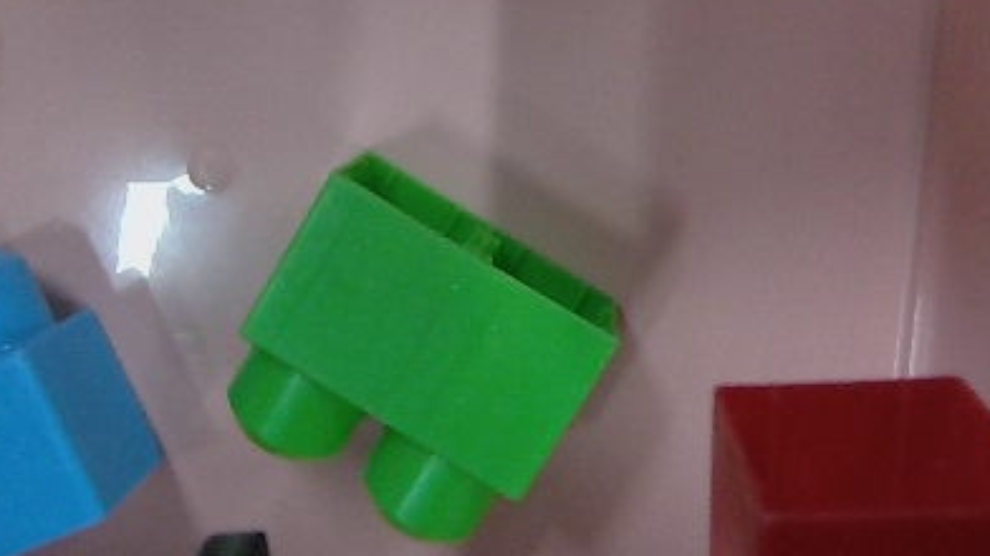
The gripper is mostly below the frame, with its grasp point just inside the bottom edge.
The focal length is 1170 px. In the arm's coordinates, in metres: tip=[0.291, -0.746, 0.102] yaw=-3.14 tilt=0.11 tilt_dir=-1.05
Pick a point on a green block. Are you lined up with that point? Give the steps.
Green block: at (405, 314)
Where the gripper would land: (616, 388)
Error right in the picture ≈ -0.040 m
Error up in the picture ≈ 0.022 m
Picture right, in the arm's axes = (cos(yaw), sin(yaw)) = (cos(-3.14), sin(-3.14)) = (-1.000, -0.002)
Picture up, in the arm's axes = (-sin(yaw), cos(yaw)) = (0.002, -1.000)
Move = error right · picture right + error up · picture up = -0.040 · (-1.000, -0.002) + 0.022 · (0.002, -1.000) = (0.040, -0.022) m
New position = tip + move = (0.291, -0.746) + (0.040, -0.022) = (0.331, -0.768) m
Distance to move = √(0.040² + (-0.022)²) = 0.046 m
Lined up (within 0.02 m)? 0.046 ≥ 0.02, so no
